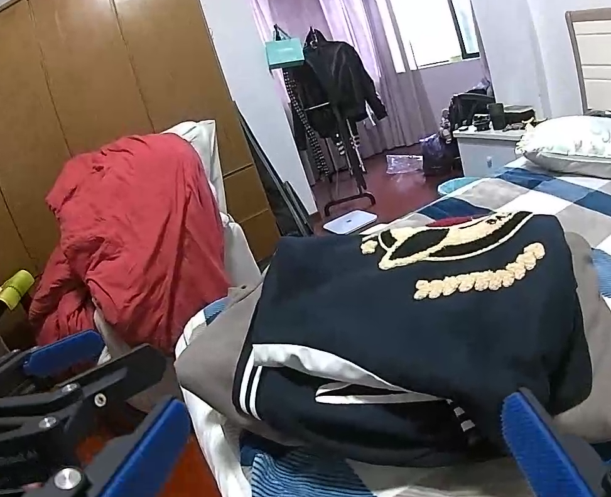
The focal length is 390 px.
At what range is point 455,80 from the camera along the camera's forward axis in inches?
139.66

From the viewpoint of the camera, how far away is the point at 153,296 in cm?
104.2

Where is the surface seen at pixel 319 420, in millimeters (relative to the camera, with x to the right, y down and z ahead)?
(11, 170, 357)

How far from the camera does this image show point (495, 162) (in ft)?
6.106

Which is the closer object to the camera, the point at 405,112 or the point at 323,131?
the point at 323,131

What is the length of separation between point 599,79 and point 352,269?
1.830 meters

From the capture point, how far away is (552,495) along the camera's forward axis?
7.2 cm

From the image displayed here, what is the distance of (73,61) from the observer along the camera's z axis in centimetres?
150.0

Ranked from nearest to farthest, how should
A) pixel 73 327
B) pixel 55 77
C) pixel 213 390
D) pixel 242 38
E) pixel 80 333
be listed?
pixel 80 333, pixel 213 390, pixel 73 327, pixel 55 77, pixel 242 38

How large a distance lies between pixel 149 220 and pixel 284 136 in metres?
1.629

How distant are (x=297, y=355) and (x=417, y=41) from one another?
434.0 cm

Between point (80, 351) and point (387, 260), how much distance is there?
0.345 metres

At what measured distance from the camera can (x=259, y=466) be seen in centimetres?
41.2

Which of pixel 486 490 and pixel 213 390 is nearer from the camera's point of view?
pixel 486 490

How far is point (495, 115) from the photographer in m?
1.788

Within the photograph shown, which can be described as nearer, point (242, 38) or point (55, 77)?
point (55, 77)

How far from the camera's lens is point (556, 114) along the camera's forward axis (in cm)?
174.0

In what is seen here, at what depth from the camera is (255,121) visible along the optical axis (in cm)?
234.4

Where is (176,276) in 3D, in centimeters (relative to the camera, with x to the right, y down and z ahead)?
(-38.2, 7.6, 109.1)

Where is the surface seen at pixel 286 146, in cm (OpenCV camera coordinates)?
(-13.8, -68.1, 252.8)

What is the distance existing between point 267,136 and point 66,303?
166.3 cm

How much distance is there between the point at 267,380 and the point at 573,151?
1.068m

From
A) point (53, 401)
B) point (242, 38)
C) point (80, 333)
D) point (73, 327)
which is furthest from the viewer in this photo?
point (242, 38)
